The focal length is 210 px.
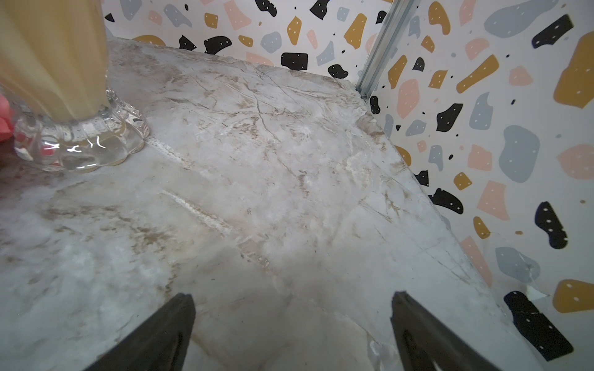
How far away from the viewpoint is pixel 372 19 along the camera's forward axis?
395 millimetres

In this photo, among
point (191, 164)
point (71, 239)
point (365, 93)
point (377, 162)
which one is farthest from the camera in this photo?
point (365, 93)

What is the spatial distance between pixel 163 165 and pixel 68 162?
6.5cm

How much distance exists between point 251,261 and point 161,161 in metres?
0.125

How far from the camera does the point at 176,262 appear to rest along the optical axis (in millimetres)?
151

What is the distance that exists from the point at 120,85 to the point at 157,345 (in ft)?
0.945

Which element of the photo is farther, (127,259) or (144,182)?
(144,182)

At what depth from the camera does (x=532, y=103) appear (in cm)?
22.9

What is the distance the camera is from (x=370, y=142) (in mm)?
315

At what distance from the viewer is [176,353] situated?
84mm

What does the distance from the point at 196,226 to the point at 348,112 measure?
29.2cm

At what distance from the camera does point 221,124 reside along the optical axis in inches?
9.95

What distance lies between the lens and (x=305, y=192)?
0.222 metres

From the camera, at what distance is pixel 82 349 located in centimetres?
11.4

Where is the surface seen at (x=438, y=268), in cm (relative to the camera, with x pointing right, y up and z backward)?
(14.5, -7.8, -20.8)

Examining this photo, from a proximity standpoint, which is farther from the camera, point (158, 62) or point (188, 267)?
point (158, 62)

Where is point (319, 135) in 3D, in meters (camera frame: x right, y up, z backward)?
(0.037, 0.064, -0.291)
